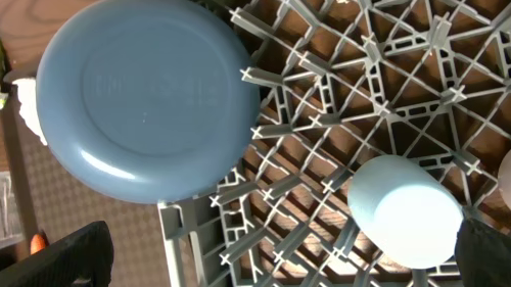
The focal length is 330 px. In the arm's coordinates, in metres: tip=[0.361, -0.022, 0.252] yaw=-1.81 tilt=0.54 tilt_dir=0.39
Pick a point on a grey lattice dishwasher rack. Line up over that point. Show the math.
Grey lattice dishwasher rack: at (429, 60)
Where the gripper would land: (365, 171)
Gap right in the picture ≈ 0.052 m
Gap up in the picture ≈ 0.099 m
Picture right, in the arm's axes = (cos(yaw), sin(yaw)) = (cos(-1.81), sin(-1.81)) = (-0.237, -0.972)
Picture up, in the arm's axes = (-sin(yaw), cos(yaw)) = (0.972, -0.237)
Move = gap right × picture right + gap up × picture up = 0.052 × (-0.237, -0.972) + 0.099 × (0.972, -0.237) = (0.084, -0.074) m
New position = tip + move = (0.361, -0.022) + (0.084, -0.074) = (0.445, -0.096) m
Length of the move = √(0.084² + (-0.074)²) = 0.112 m
Already lined up (within 0.02 m)? 0.112 ≥ 0.02, so no
